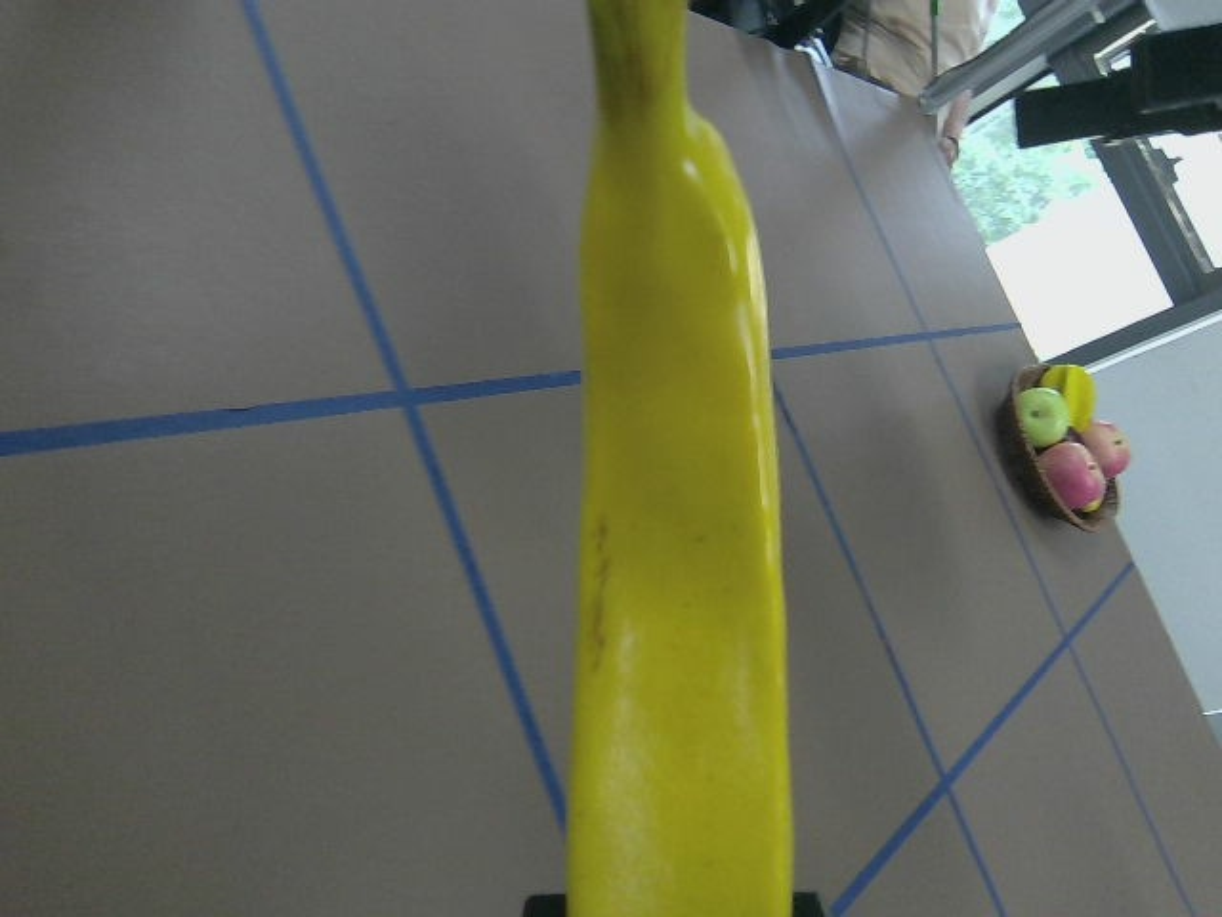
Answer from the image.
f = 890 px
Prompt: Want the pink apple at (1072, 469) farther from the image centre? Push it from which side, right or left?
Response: Left.

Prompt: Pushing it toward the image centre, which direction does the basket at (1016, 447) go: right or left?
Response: Left.

